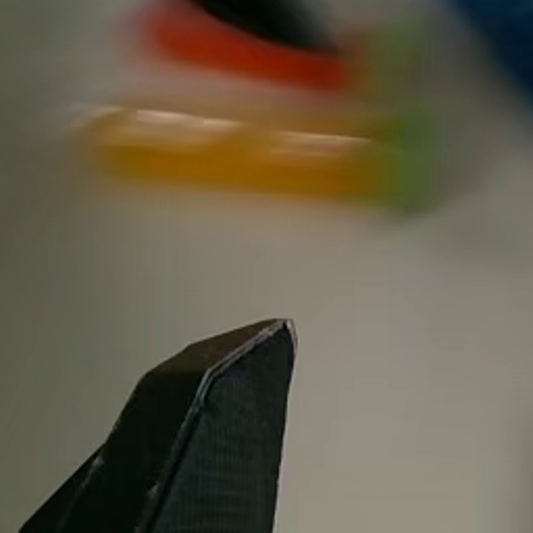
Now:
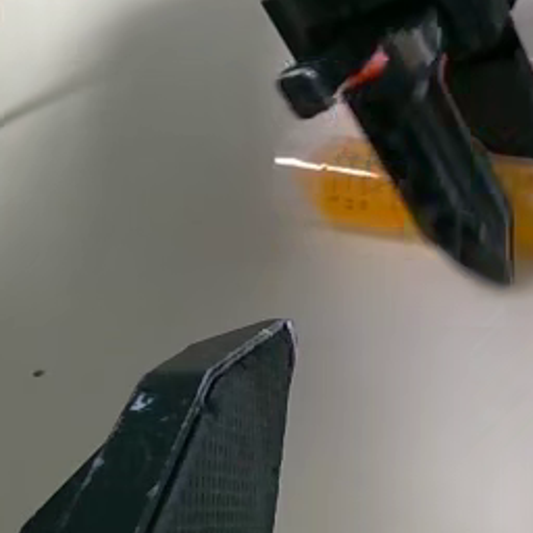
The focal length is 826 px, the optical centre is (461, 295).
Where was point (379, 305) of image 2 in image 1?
[180, 243]
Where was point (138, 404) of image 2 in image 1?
on the gripper
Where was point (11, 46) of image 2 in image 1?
out of view
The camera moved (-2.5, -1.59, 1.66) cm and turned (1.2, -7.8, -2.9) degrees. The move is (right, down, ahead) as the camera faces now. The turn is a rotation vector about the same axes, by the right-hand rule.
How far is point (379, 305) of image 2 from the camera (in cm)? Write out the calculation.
Match in image 1: (180, 243)
Lens distortion: small
Without the rotation = (180, 243) rotated by (-1.2, 7.8, 2.9) degrees = (303, 251)
Shift in x = 303 - 379 = -76 px
Pixels from centre = 303 - 461 = -158 px
Depth = (focal length * move right - pixels from centre * move ahead) / shift = (826 * (-2.5) - (-158) * 1.66) / (-76) = (-2065 - (-262.28)) / (-76) = -1802.72 / (-76) = 23.7 cm
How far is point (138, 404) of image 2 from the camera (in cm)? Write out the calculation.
Match in image 1: it moves with the camera, so can't triangulate
Estimated depth ≈ 7.2 cm
